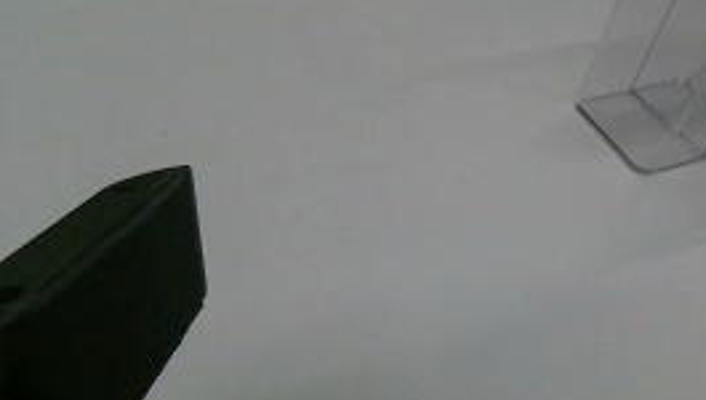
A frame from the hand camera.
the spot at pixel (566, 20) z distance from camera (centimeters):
36.0
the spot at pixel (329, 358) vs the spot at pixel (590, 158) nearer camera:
spot at pixel (329, 358)
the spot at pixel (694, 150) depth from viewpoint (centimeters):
26.6
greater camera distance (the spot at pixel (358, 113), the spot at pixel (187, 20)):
spot at pixel (187, 20)
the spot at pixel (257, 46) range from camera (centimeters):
31.6
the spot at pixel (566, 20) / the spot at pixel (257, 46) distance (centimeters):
19.8
